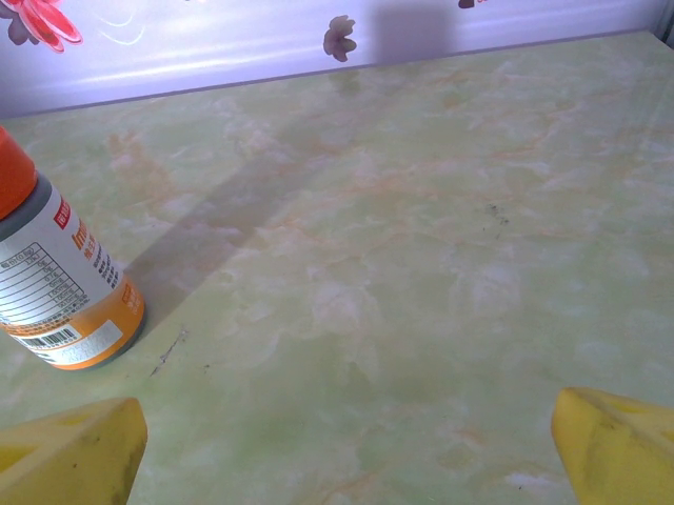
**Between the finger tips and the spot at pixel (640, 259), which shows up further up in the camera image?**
In the camera image, the spot at pixel (640, 259) appears further up.

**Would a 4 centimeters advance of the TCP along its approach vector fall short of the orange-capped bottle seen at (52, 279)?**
Yes.

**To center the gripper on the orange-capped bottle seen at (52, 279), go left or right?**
Left, as far as I can tell.

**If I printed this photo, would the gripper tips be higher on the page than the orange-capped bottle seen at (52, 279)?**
No.

